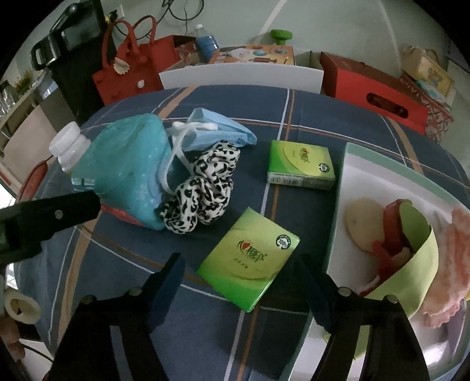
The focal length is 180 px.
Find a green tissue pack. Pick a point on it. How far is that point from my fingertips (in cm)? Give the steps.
Where the fingertips would meet: pixel (239, 256), depth: about 12.9 cm
Green tissue pack: pixel (250, 259), depth: about 11.6 cm
Ahead = object depth - fingertip depth = 11.6 - 12.9 = -1.3 cm
Right of the fingertips: about 0.7 cm
Down from the fingertips: about -0.1 cm
Straight-line distance = sqrt(ahead^2 + right^2 + down^2) = sqrt((-1.3)^2 + 0.7^2 + (-0.1)^2) = 1.5 cm
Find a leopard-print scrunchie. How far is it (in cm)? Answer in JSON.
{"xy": [203, 195], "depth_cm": 12.3}
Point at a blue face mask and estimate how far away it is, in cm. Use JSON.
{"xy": [217, 129], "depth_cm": 15.6}
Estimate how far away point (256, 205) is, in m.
0.162
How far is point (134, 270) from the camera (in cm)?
14.1
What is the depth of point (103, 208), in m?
0.135
